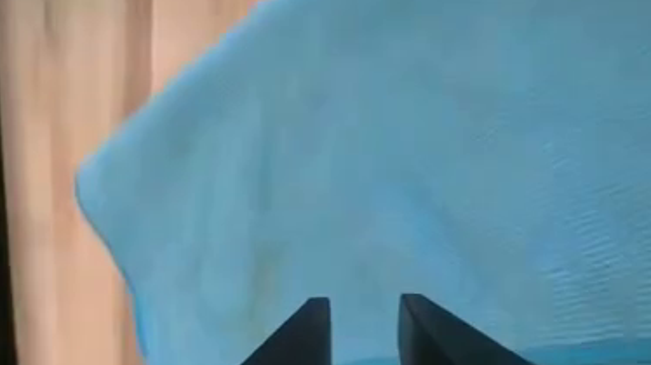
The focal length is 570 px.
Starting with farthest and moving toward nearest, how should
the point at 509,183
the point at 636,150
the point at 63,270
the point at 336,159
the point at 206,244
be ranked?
the point at 63,270 → the point at 206,244 → the point at 336,159 → the point at 509,183 → the point at 636,150

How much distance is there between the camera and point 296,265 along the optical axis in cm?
22.5

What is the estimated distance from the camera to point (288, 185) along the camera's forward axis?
0.721ft

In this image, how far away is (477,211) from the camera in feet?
0.565

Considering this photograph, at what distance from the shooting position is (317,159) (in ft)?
0.683

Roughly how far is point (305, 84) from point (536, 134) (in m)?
0.083

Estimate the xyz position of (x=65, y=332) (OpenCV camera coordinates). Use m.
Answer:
(-0.194, 0.112, 0.406)

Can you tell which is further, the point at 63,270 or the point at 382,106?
the point at 63,270

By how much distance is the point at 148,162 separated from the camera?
28.5 cm

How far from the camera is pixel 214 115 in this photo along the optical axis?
0.244 meters

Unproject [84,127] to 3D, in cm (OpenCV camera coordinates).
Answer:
(-14.9, -3.4, 34.7)

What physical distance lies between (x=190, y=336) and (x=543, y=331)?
0.604ft

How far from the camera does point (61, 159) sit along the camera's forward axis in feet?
1.232

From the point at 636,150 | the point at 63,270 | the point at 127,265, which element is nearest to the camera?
the point at 636,150

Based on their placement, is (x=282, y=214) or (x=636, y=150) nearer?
(x=636, y=150)

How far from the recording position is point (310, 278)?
0.724ft

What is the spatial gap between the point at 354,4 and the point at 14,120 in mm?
347

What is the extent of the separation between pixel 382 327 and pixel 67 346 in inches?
12.03

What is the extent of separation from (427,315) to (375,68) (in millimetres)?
105

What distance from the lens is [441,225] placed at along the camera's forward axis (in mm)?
180

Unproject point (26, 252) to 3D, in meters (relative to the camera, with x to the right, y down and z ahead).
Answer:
(-0.240, 0.057, 0.440)

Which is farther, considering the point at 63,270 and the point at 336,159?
the point at 63,270

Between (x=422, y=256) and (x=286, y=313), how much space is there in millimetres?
75
